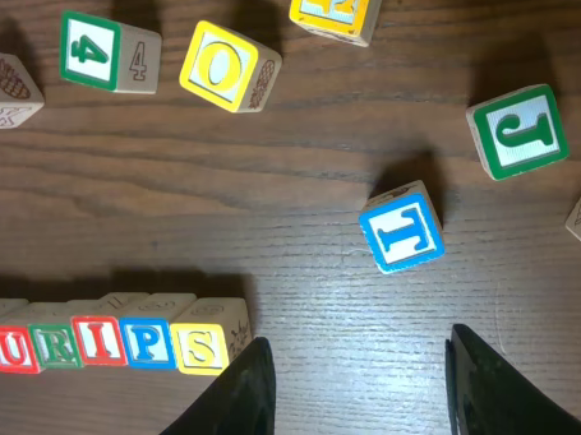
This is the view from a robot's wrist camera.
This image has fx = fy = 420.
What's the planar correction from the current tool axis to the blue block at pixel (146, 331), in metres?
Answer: left by 0.107, down by 0.075
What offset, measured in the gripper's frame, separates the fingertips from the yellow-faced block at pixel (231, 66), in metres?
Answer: left by 0.050, up by 0.055, forward by 0.112
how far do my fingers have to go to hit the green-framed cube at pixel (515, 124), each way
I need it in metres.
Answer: right by 0.064, up by 0.036, forward by 0.088
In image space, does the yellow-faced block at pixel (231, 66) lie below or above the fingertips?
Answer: above
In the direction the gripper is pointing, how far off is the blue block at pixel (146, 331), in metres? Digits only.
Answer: 0.099
